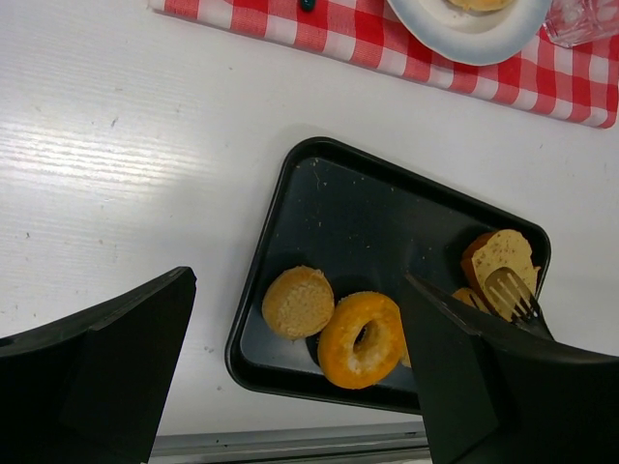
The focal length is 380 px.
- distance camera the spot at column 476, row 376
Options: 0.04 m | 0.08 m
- 0.08 m
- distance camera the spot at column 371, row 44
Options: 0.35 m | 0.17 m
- 0.35 m
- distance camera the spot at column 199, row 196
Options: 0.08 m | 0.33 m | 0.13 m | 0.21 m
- 0.33 m
